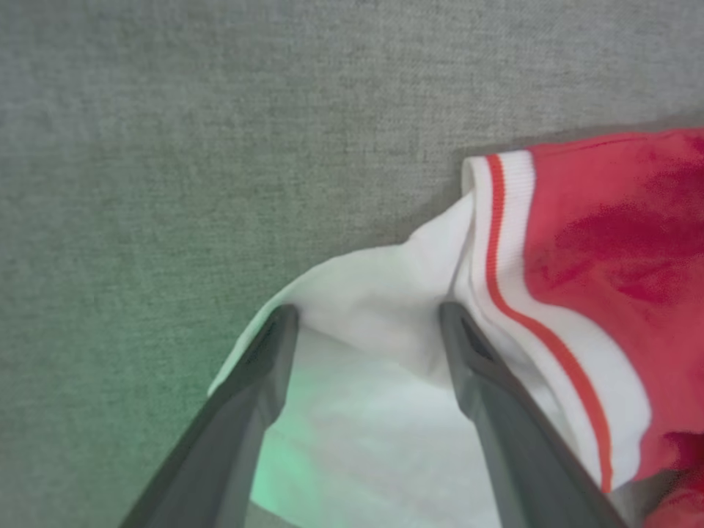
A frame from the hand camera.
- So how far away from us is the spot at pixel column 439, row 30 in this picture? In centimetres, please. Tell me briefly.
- Roughly 8.7cm from the viewpoint.
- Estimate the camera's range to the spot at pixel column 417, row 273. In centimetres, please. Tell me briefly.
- Looks like 9.3cm.
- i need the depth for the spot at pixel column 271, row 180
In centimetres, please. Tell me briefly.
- Depth: 8.8cm.
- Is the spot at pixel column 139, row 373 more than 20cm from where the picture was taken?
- no
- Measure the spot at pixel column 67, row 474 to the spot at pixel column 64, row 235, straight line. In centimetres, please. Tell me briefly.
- That's roughly 6.7cm.
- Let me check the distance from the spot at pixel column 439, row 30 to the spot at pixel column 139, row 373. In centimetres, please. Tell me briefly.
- Close to 11.6cm.
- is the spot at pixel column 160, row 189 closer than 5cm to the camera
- no
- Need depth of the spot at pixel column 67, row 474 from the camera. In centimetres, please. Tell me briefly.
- Looks like 10.0cm.
